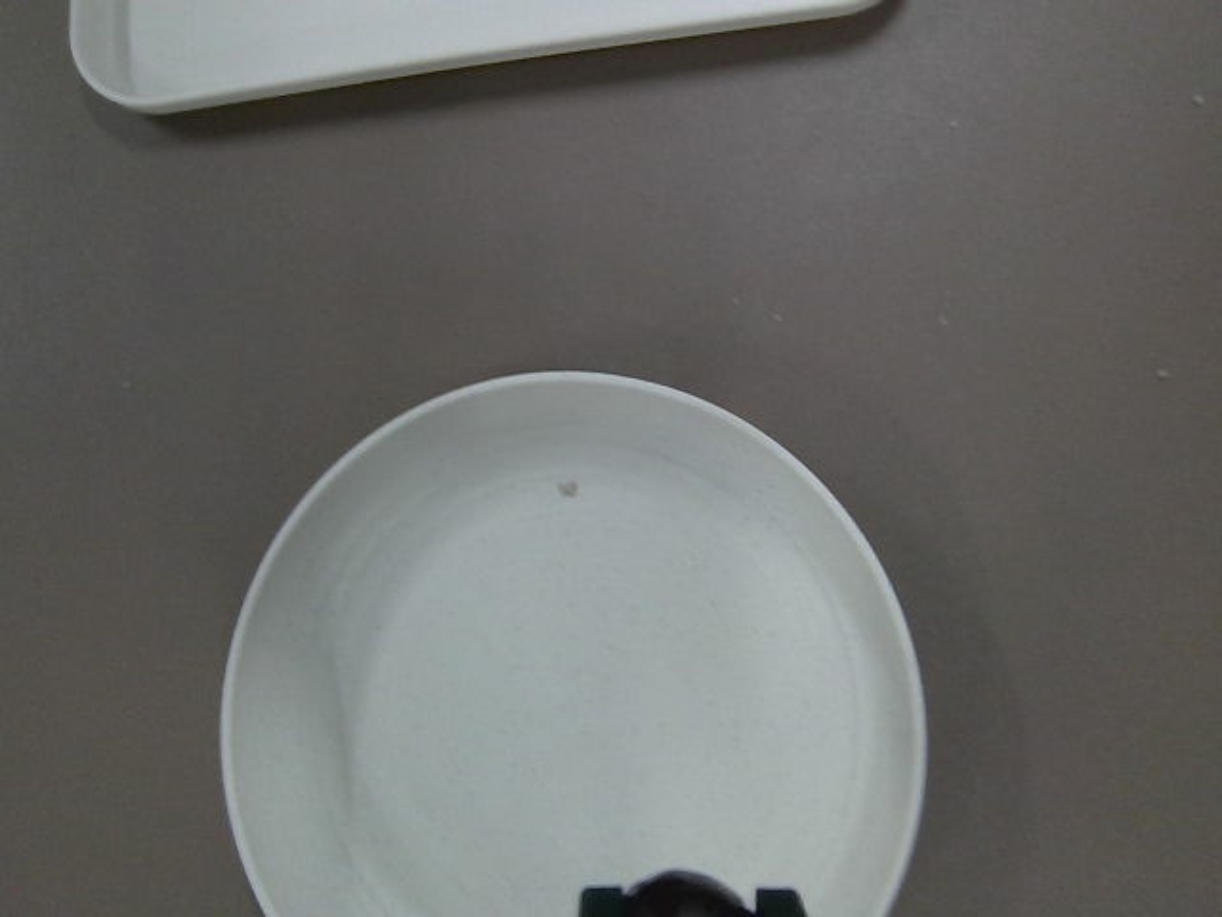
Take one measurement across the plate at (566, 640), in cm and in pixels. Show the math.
Physical size: about 19.9 cm
Edges: (233, 644), (909, 644)
Size in the image = 909 - 233 = 676 px
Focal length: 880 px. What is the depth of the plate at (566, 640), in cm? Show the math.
Depth = focal length * physical size / size in the image = 880 * 19.9 / 676 = 25.9 cm
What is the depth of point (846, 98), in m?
0.301
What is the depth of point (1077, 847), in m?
0.255
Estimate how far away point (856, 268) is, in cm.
29.1
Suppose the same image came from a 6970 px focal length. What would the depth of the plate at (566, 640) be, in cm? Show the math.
Depth = focal length * physical size / size in the image = 6970 * 19.9 / 676 = 205.2 cm
